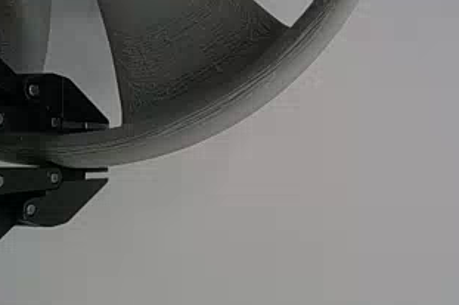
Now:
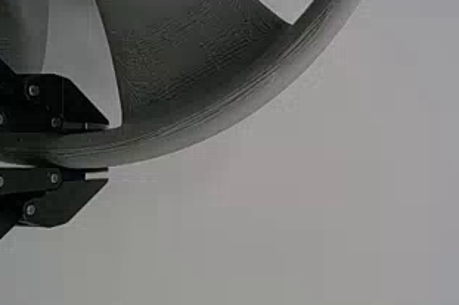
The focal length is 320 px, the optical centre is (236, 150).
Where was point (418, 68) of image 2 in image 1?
[411, 59]
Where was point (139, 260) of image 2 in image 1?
[145, 239]
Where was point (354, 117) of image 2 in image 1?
[351, 105]
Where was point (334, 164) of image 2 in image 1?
[331, 149]
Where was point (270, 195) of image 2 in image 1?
[271, 178]
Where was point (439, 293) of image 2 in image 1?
[429, 273]
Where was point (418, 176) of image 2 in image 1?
[411, 161]
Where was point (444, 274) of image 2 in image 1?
[435, 255]
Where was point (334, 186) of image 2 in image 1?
[331, 170]
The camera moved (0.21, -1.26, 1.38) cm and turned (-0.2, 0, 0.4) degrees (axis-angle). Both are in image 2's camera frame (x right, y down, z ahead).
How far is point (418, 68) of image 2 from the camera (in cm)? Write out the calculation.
In image 1: (411, 59)
Lens distortion: small
Corrected for the turn = (411, 59) rotated by (0.2, 0, -0.4) degrees = (411, 57)
Shift in y = 57 - 68 = -11 px
Pixels from centre = 57 - 150 = -93 px
Depth = (focal length * move down - pixels from centre * move ahead) / shift = (320 * (-1.26) - (-93) * 1.38) / (-11) = (-403.2 - (-128.34)) / (-11) = -274.86 / (-11) = 25.0 cm
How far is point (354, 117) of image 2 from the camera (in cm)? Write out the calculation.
In image 1: (351, 105)
Lens distortion: small
Corrected for the turn = (351, 105) rotated by (0.2, 0, -0.4) degrees = (351, 103)
Shift in y = 103 - 117 = -14 px
Pixels from centre = 103 - 150 = -47 px
Depth = (focal length * move down - pixels from centre * move ahead) / shift = (320 * (-1.26) - (-47) * 1.38) / (-14) = (-403.2 - (-64.86)) / (-14) = -338.34 / (-14) = 24.2 cm
